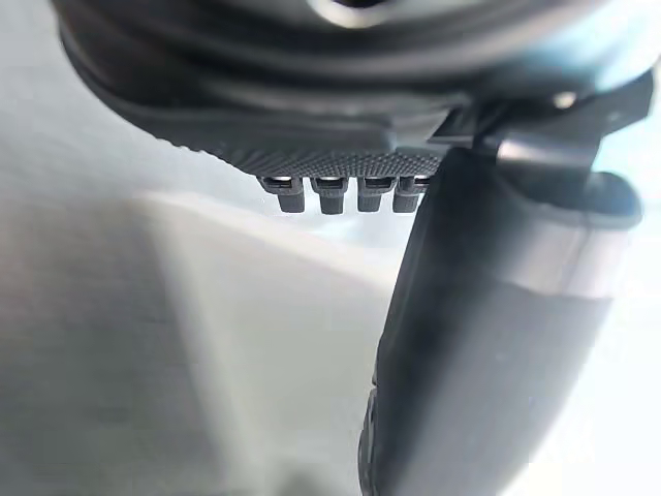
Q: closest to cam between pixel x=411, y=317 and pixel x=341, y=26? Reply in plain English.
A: Pixel x=341, y=26, I think.
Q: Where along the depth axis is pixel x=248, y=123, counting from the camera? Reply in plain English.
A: Depth: 4.9 cm.
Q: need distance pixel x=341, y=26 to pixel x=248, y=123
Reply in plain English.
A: They're about 2.0 cm apart.
